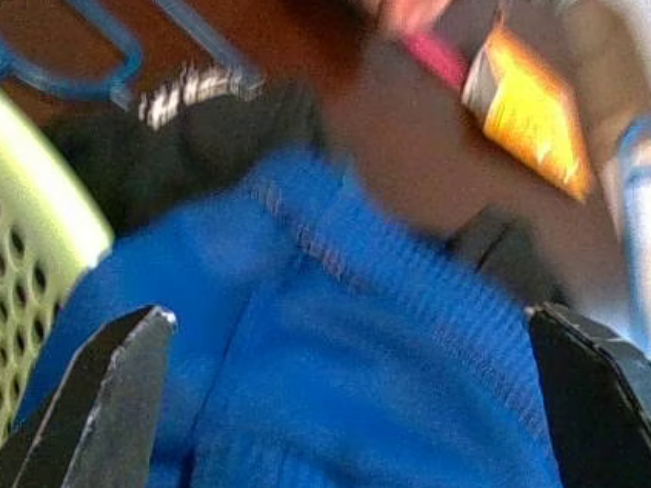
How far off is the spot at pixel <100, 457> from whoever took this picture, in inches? approx. 2.9 inches
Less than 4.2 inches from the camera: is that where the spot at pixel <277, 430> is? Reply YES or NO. NO
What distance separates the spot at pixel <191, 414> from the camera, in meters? approx. 0.157 meters
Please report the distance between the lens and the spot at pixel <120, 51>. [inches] approx. 12.6 inches
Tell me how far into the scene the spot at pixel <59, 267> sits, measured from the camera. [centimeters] approx. 16.8 centimeters
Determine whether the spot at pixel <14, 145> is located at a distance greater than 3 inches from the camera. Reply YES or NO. YES
